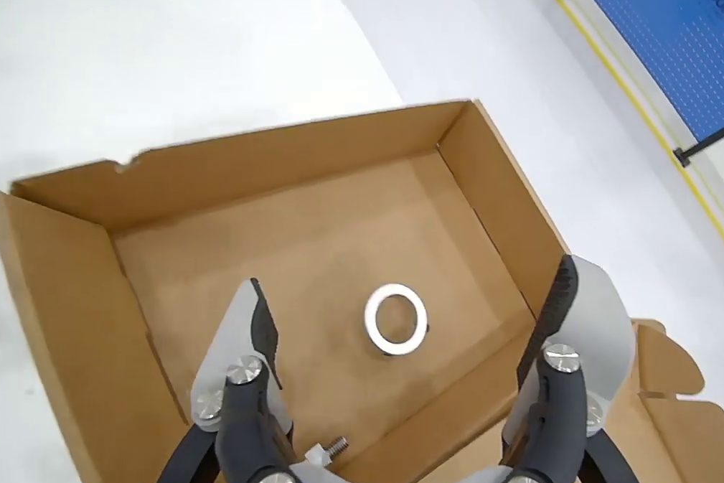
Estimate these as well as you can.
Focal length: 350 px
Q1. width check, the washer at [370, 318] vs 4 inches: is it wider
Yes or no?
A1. No

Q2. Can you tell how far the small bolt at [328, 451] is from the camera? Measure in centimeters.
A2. 22.2 centimeters

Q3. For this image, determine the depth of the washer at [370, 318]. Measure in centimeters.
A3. 25.7 centimeters

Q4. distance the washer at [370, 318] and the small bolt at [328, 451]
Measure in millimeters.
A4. 89 millimeters

